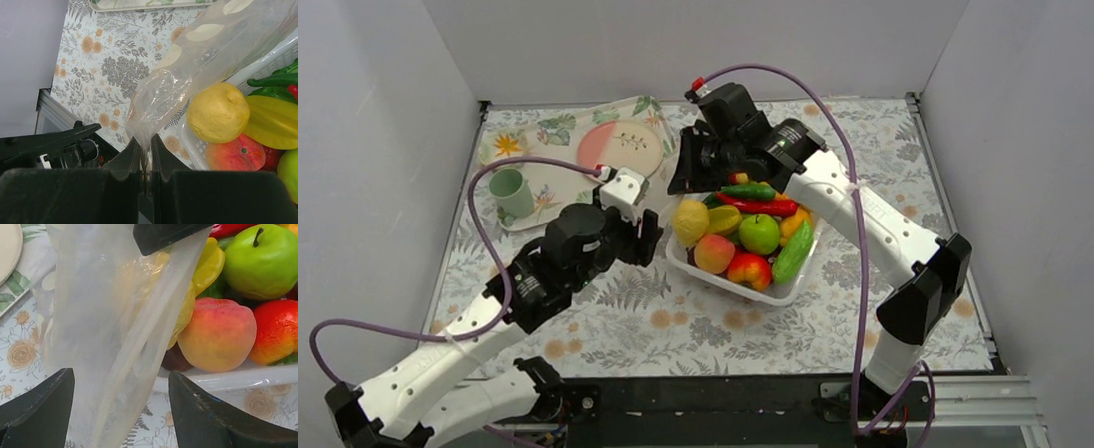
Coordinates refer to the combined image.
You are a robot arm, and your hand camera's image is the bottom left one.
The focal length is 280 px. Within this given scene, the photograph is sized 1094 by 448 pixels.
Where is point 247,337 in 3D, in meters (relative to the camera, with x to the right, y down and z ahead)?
(0.090, 0.002, 0.265)

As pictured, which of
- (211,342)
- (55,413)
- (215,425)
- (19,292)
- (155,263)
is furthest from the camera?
(19,292)

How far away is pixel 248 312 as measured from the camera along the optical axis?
26.8 centimetres

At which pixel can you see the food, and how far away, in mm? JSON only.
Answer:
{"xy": [217, 333], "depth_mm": 258}

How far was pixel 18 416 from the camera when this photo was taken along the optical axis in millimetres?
79

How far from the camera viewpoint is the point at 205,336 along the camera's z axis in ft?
0.859

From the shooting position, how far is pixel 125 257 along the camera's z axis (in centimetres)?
14.6

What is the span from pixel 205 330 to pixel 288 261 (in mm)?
109

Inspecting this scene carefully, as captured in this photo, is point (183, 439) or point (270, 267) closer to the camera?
point (183, 439)

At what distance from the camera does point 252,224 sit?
322 millimetres

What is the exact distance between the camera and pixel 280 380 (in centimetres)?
28.0

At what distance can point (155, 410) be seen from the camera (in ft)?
1.191

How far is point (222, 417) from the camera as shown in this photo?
85 millimetres

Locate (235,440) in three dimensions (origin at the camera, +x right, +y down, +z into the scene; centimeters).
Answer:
(2.0, 2.4, 6.5)

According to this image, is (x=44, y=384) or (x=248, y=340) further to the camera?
(x=248, y=340)

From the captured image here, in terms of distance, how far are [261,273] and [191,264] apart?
18.4 centimetres

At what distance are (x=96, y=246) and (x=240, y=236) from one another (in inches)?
8.15

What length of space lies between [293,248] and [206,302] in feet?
0.316
